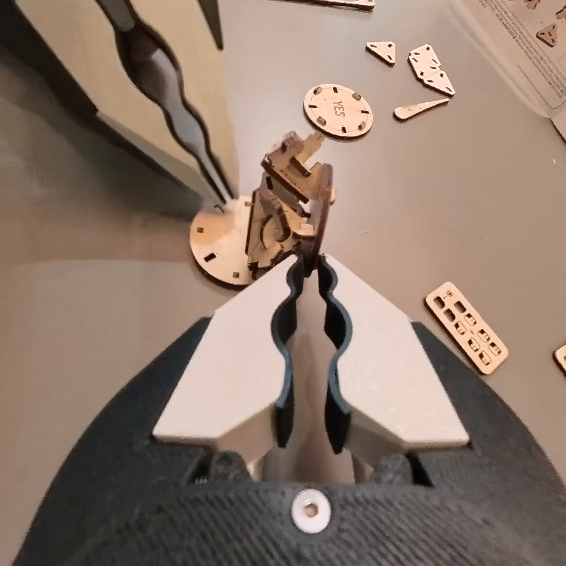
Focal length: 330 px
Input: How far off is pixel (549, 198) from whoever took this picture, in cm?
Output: 24 cm from the camera.
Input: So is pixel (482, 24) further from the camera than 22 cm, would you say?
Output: yes
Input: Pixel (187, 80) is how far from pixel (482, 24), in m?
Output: About 0.33 m.
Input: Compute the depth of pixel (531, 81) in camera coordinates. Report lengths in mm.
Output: Estimated at 281 mm.
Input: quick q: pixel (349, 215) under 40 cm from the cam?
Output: yes
